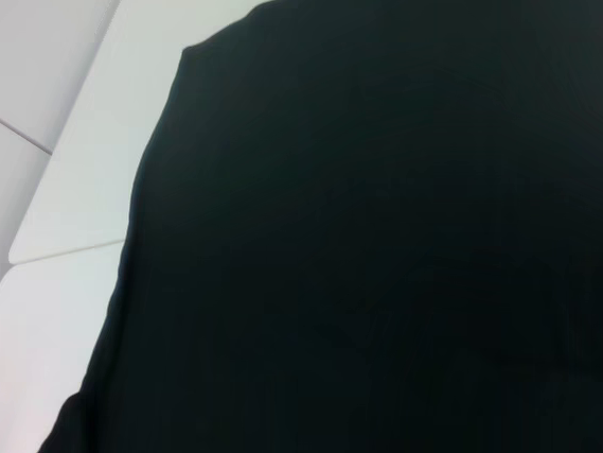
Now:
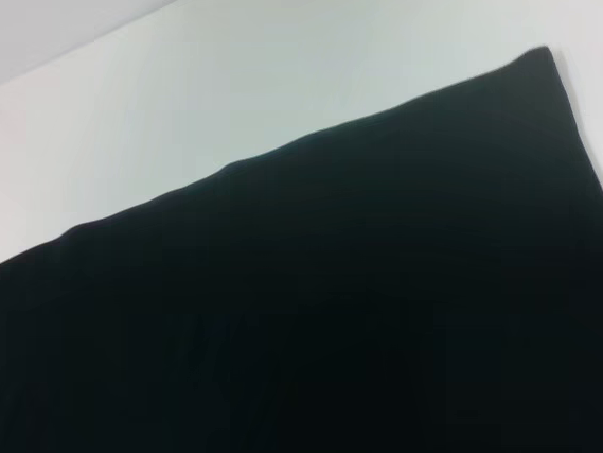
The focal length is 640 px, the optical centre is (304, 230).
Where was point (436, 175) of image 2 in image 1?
[555, 6]
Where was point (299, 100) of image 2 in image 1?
out of view
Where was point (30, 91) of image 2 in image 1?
out of view
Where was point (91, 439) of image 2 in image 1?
[271, 243]
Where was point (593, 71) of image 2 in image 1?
out of view
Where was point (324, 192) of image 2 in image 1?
[451, 30]
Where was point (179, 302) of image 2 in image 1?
[328, 138]
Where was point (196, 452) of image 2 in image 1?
[349, 249]
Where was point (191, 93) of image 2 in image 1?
out of view
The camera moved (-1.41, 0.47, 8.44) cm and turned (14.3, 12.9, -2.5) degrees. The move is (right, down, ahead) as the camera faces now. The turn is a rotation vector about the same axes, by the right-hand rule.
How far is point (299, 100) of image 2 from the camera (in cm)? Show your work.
Same point in image 1: out of view, so can't triangulate
Depth by eye: about 54.4 cm
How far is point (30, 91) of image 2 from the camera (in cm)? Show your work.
Same point in image 1: out of view, so can't triangulate
Depth by eye: about 91.2 cm
